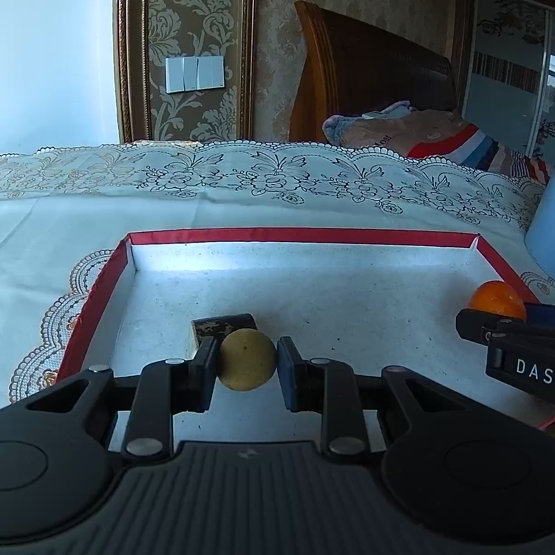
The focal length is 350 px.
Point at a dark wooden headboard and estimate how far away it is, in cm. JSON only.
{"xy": [359, 68], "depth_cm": 111.5}
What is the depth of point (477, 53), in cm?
236.4
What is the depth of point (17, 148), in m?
0.631
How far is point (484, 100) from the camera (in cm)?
254.4
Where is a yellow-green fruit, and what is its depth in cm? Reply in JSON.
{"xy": [246, 366], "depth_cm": 13.6}
